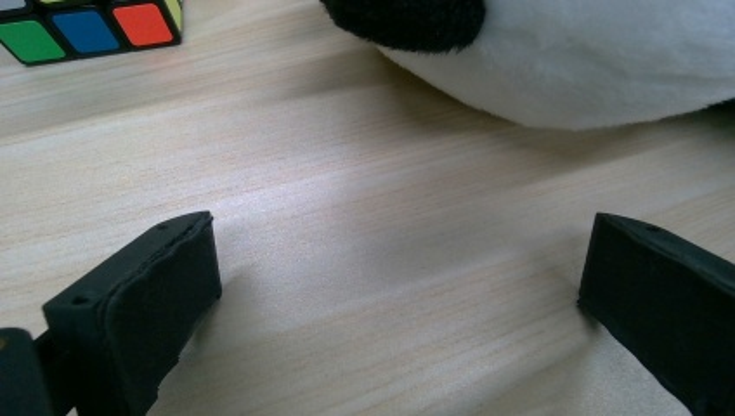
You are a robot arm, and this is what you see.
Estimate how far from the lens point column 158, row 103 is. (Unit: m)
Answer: It's roughly 0.126 meters from the lens.
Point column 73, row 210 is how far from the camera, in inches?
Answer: Somewhere near 4.2 inches.
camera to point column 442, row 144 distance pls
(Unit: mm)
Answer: Approximately 119 millimeters.
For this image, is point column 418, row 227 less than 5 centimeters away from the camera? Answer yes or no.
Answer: No
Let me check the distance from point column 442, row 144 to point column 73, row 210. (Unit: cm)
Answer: I get 11.1 centimeters.
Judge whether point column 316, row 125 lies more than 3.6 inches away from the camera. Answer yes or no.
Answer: Yes
